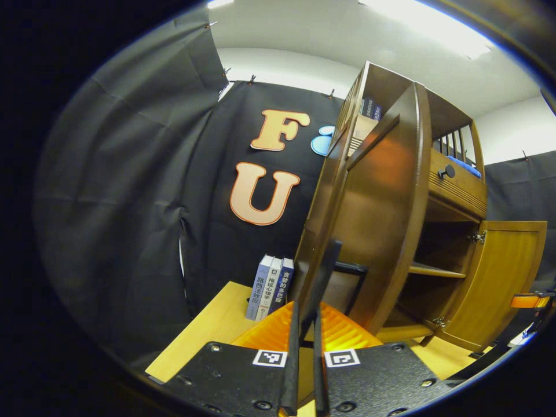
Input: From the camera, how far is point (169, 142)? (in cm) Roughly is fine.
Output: approximately 70 cm
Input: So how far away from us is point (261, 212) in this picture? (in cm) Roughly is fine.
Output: approximately 91 cm
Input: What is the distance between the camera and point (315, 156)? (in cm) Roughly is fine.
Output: approximately 91 cm
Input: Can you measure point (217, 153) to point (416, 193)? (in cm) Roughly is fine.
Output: approximately 103 cm
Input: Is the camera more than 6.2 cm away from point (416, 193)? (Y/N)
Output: Y
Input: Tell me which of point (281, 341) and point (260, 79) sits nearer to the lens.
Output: point (281, 341)
